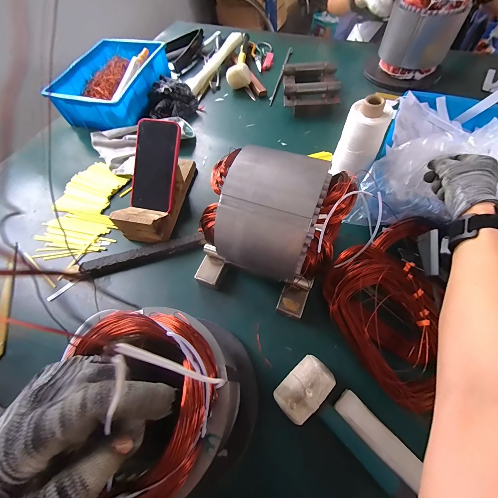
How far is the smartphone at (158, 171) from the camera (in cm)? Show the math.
Opposite edges: (161, 119), (150, 210)
Physical span across the view: about 17.0 cm
Apparent span = sqrt((161 - 150)^2 + (210 - 119)^2) = 92 px
Focal length: about 250 px
Distance = focal length * physical span / apparent span = 250 * 17.0 / 92 = 46.2 cm
